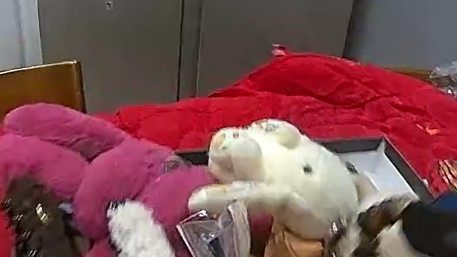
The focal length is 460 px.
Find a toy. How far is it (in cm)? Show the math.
Position in the image: (269, 167)
Endpoints: (209, 159), (356, 194)
Apparent span = sqrt((356 - 209)**2 + (194 - 159)**2) = 151 px
Actual span ~ 9.7 cm
Distance = focal length * actual span / apparent span = 460 * 9.7 / 151 = 29.5 cm
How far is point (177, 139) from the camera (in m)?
0.431
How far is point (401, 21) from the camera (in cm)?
111.9
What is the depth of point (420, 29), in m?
1.058
